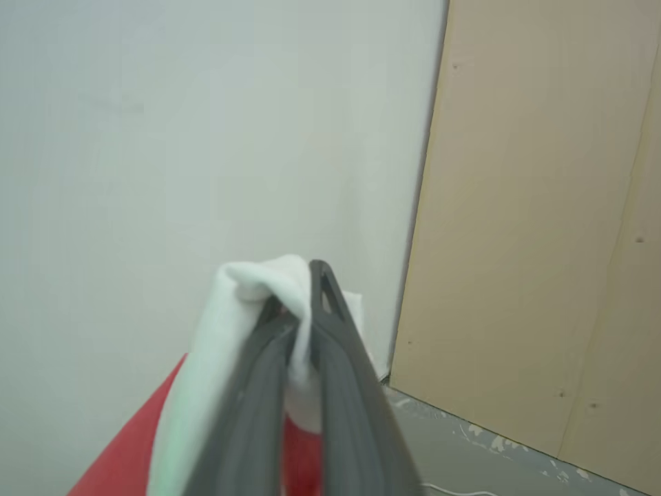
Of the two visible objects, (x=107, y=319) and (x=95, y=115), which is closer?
(x=95, y=115)

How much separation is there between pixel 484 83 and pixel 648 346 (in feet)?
2.882

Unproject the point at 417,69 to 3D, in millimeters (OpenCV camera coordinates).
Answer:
(275, -564, 1101)

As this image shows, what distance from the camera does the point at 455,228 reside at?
1.177 metres

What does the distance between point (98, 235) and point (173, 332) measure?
205 millimetres

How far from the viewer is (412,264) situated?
126.9 cm

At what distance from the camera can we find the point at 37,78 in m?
0.340

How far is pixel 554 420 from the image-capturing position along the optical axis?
1.051m

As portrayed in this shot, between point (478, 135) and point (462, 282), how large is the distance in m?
0.482

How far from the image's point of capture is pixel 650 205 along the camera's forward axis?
908mm

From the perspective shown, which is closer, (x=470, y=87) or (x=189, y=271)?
(x=189, y=271)

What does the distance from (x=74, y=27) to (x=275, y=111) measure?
0.343m

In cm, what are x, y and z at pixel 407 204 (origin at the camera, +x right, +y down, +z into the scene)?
(26.9, -15.1, 121.7)

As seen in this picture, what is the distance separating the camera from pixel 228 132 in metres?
0.565

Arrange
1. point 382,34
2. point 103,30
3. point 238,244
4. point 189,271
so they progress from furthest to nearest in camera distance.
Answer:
1. point 382,34
2. point 238,244
3. point 189,271
4. point 103,30

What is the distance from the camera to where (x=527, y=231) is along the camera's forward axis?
1.057 metres

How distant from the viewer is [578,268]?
99.7cm

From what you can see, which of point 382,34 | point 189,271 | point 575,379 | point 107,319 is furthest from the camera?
point 575,379

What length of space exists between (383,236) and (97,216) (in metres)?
0.844

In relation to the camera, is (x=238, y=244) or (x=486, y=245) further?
(x=486, y=245)

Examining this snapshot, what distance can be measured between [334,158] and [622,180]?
773 mm

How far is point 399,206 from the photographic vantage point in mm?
1170

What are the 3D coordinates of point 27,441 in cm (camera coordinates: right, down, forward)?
(-39.5, 25.3, 37.4)
